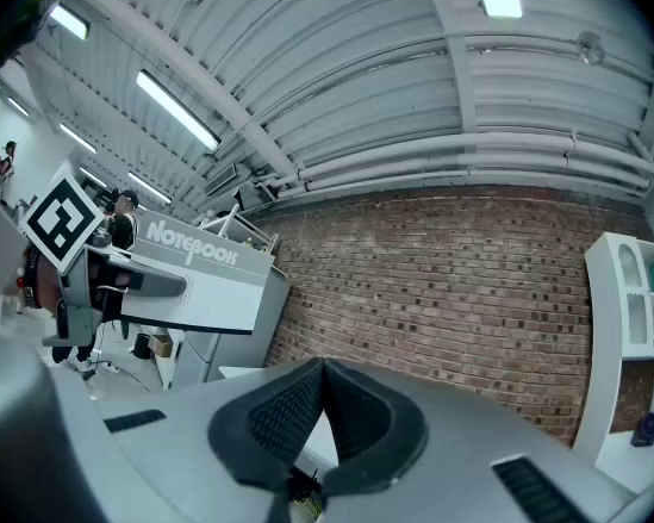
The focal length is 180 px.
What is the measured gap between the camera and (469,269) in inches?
38.04

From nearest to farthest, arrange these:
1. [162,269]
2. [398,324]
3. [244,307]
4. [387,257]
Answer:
[162,269]
[244,307]
[398,324]
[387,257]

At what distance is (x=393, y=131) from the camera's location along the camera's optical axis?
1397 millimetres

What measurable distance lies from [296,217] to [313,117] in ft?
3.72

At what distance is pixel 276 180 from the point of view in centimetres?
197.2

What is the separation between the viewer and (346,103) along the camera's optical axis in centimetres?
128.9

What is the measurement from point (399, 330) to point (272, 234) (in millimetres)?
1904

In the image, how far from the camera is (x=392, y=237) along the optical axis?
136.9cm

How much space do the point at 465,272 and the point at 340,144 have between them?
1654 millimetres

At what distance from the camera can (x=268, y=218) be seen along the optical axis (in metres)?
2.57

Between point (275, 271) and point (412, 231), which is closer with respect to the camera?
point (412, 231)

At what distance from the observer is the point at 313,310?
1.44 metres

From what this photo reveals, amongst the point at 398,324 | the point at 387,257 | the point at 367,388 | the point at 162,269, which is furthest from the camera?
the point at 387,257

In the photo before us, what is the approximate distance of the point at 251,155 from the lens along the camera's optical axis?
2.15 m

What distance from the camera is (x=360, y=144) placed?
1.64 metres

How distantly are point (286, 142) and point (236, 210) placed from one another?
3.269 ft

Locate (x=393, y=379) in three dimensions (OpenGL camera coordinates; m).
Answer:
(0.035, -0.061, -0.080)

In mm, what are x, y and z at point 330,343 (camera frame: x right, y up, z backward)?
(27, -599, -1233)

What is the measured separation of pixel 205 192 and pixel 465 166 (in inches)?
146.30

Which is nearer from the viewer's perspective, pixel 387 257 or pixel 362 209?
pixel 387 257

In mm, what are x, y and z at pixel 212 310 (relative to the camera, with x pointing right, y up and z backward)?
(-161, -68, -222)

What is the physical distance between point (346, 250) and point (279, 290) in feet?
2.19
